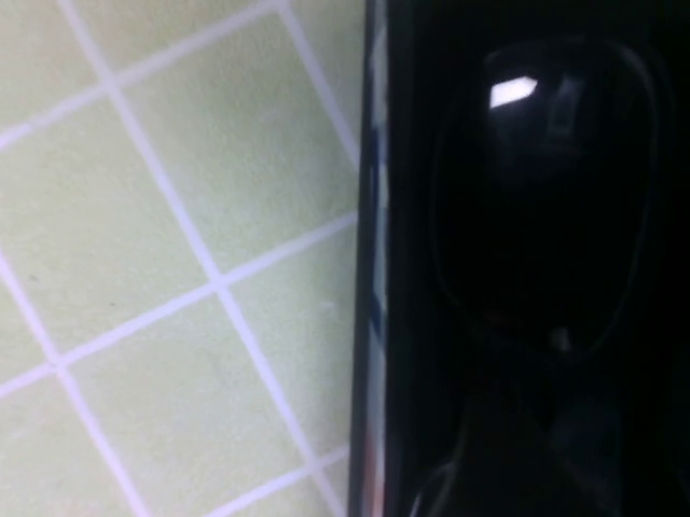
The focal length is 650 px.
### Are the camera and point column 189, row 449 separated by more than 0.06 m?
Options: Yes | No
Yes

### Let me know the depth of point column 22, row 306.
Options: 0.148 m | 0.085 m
0.148 m

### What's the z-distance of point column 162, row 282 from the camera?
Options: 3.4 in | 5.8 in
5.8 in

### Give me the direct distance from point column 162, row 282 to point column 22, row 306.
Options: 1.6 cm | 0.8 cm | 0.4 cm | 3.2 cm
3.2 cm

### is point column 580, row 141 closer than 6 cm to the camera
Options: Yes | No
No

